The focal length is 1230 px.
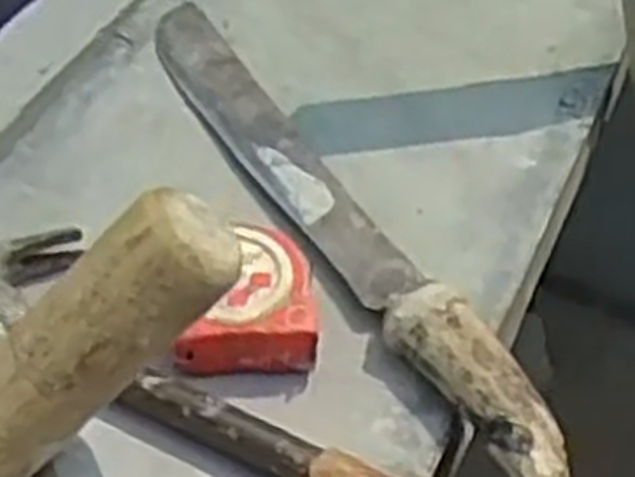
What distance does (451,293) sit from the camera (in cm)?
61.1

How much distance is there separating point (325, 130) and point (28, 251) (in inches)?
7.66

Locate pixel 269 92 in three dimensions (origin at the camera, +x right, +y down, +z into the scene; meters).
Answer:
(-0.030, -0.091, 0.770)

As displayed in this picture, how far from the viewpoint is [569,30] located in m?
0.82

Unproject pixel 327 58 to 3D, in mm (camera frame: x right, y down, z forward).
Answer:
(6, -116, 799)

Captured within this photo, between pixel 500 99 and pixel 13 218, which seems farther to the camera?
pixel 500 99

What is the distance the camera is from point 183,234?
0.980 feet

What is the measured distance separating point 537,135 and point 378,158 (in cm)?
9.9

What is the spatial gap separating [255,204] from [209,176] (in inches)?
1.46

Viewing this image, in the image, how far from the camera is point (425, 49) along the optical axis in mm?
803

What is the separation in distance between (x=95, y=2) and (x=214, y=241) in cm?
78.1

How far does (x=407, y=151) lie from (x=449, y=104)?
6.1 centimetres

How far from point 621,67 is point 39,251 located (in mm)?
386

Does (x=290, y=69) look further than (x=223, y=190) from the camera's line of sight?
Yes

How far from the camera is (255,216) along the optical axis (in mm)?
693

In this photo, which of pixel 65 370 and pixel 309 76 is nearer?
pixel 65 370

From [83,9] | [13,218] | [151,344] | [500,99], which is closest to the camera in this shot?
[151,344]

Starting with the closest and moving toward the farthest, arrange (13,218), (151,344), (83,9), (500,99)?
(151,344), (13,218), (500,99), (83,9)

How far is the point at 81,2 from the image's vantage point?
1.04 meters

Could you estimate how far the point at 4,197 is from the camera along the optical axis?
2.323 ft

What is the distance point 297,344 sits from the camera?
593 millimetres

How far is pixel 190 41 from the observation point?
80.1cm

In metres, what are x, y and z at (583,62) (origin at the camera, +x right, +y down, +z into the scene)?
(0.171, -0.114, 0.807)
